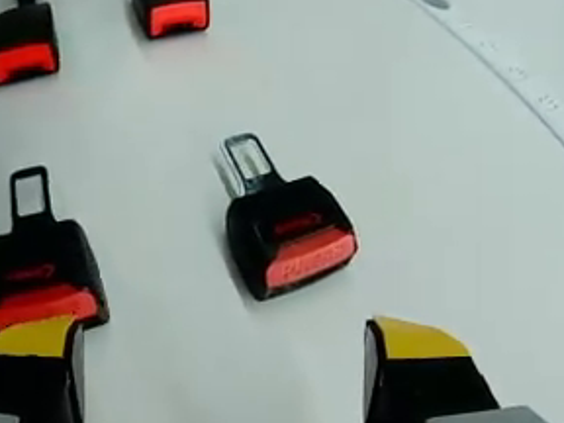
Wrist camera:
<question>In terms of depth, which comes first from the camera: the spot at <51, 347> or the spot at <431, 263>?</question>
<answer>spot at <51, 347></answer>
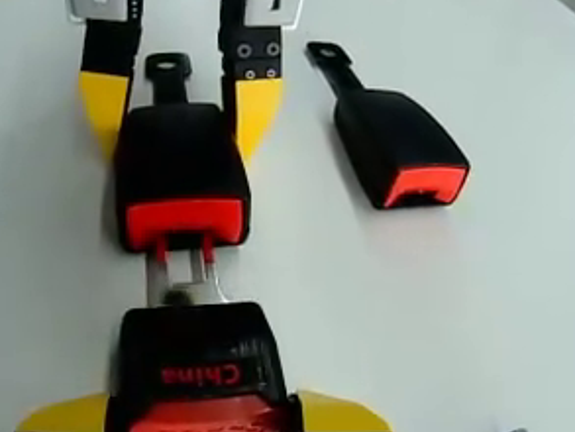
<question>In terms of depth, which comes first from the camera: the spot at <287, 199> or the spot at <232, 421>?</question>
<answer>spot at <232, 421></answer>
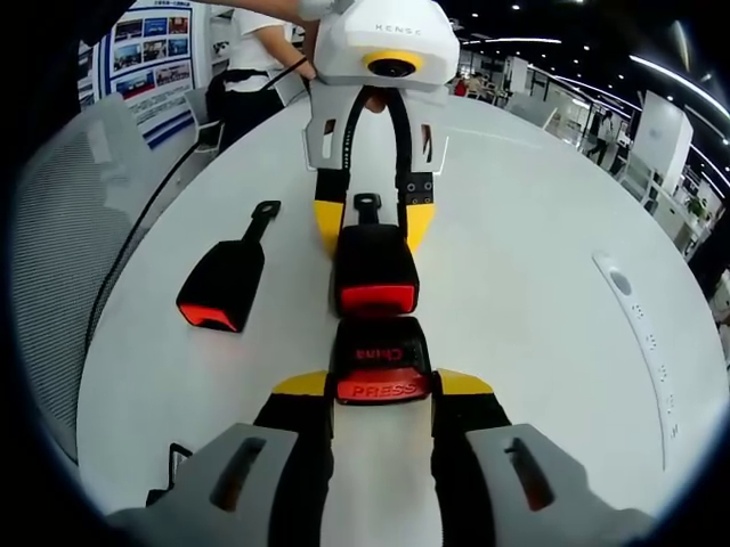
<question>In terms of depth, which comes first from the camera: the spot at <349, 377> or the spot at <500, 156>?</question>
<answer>spot at <349, 377></answer>
